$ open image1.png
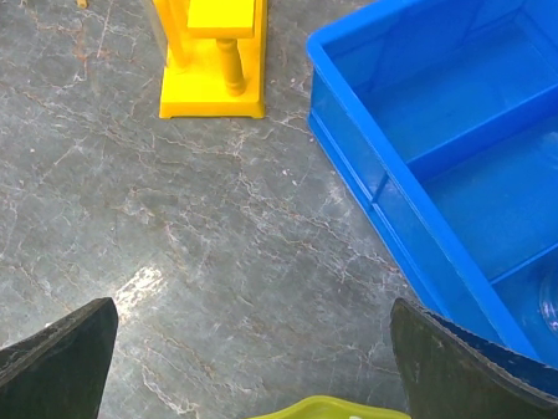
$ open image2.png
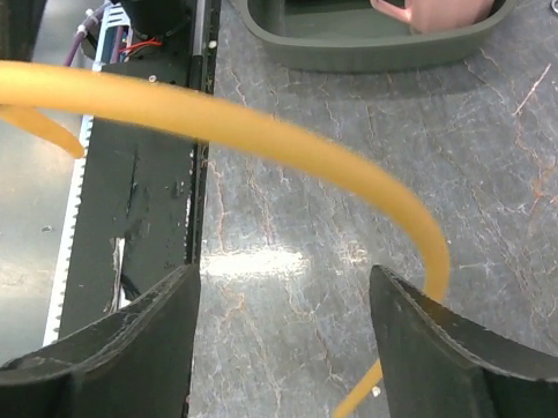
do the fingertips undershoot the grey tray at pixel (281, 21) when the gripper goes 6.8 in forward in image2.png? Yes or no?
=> Yes.
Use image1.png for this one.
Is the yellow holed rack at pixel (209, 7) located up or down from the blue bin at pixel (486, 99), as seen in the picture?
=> up
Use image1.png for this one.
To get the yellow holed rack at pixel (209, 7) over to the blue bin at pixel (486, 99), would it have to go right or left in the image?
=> right
